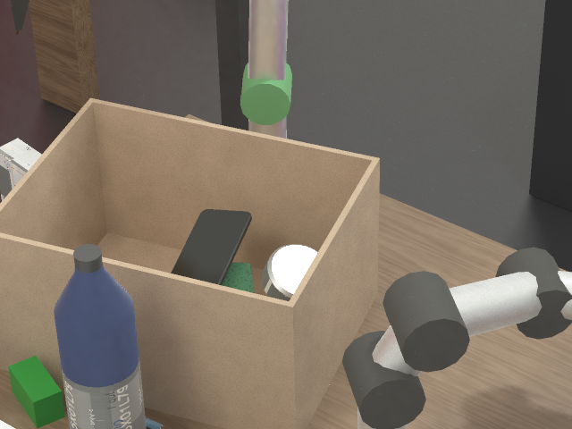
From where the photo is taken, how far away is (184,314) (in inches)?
76.07

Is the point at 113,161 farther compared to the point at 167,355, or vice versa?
the point at 113,161

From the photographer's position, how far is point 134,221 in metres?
2.293

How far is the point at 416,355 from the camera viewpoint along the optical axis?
1.778 metres

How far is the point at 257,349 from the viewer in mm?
1921

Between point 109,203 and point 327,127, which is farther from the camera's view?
point 327,127

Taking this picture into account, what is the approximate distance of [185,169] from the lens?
2202mm

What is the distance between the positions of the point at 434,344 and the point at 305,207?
1.435 ft

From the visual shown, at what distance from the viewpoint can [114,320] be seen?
181.9 centimetres

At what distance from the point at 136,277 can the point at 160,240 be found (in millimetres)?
372

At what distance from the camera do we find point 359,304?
2.138m

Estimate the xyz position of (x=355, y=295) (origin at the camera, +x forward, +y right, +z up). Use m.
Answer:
(2.108, 0.087, -0.101)

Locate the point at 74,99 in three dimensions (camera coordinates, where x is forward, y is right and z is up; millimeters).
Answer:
(3813, -480, 261)

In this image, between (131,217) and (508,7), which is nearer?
(131,217)

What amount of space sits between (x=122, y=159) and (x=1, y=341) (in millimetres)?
307

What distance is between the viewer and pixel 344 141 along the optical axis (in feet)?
12.246

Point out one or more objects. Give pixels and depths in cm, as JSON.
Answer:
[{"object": "phone", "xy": [213, 245], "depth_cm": 208.5}, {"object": "bottle", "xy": [98, 348], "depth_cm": 182.6}]

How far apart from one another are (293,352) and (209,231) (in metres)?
0.265
